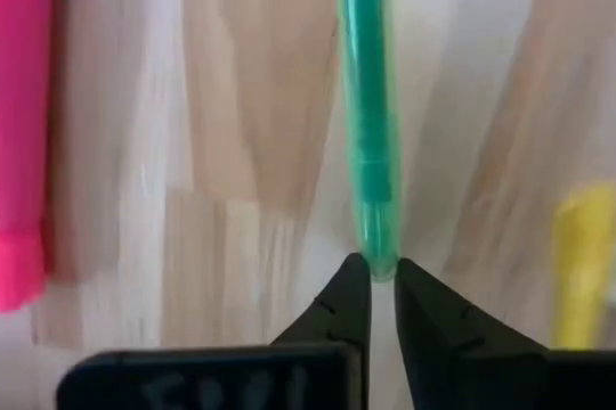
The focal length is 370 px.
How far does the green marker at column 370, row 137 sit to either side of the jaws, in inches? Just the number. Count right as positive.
-0.2
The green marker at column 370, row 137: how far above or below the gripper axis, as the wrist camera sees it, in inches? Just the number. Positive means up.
1.5
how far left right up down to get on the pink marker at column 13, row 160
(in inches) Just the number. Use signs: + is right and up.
(-3.9, 1.4)
